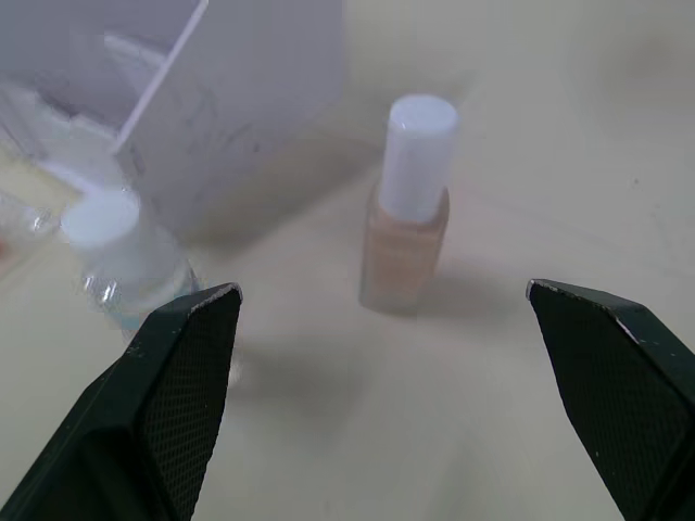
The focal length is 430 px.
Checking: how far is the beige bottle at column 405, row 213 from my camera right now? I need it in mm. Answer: 171 mm
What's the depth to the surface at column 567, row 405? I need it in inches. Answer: 3.4 in
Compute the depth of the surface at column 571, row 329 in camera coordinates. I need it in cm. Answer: 8.4 cm
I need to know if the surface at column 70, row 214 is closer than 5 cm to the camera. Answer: nope
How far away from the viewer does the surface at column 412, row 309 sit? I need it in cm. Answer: 21.3 cm
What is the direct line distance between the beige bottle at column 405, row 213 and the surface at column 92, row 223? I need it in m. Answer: 0.109 m
